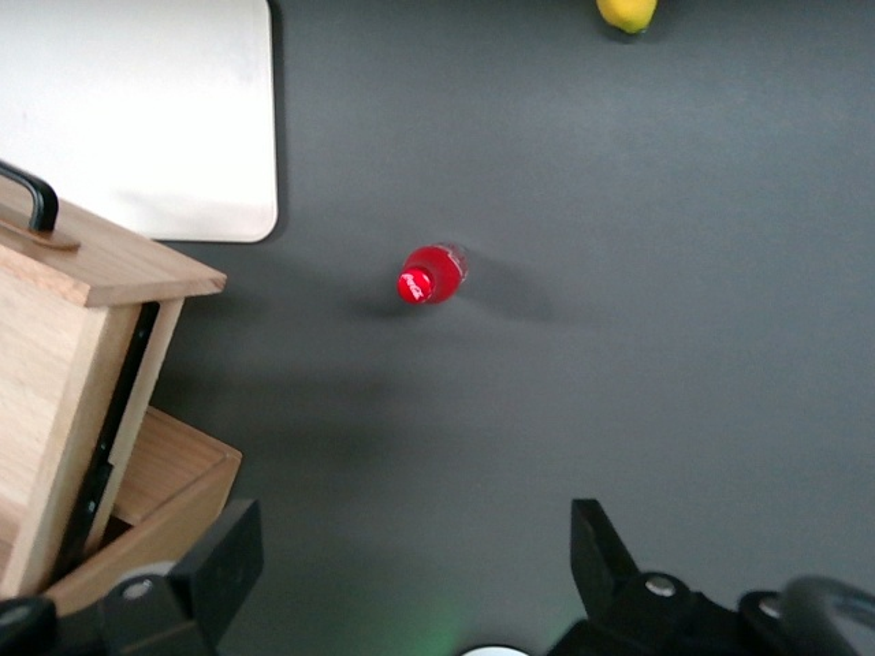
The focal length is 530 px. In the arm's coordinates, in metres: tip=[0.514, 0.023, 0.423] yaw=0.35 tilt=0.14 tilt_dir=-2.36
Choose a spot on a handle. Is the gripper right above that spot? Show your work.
Handle: at (44, 215)
Where the gripper would land: (486, 303)
Offset right in the image ≈ -0.272 m
Offset up in the image ≈ 0.096 m
Image right, in the arm's axes = (cos(yaw), sin(yaw)) = (cos(0.35), sin(0.35)) = (0.939, 0.343)
Image up, in the arm's axes = (-sin(yaw), cos(yaw)) = (-0.343, 0.939)
Move = offset right × image right + offset up × image up = -0.272 × (0.939, 0.343) + 0.096 × (-0.343, 0.939) = (-0.288, -0.003) m
Goal = tip + move = (0.514, 0.023) + (-0.288, -0.003) = (0.226, 0.020) m
Distance to move = √((-0.288)² + (-0.003)²) = 0.288 m
Lined up (within 0.02 m)? 0.288 ≥ 0.02, so no
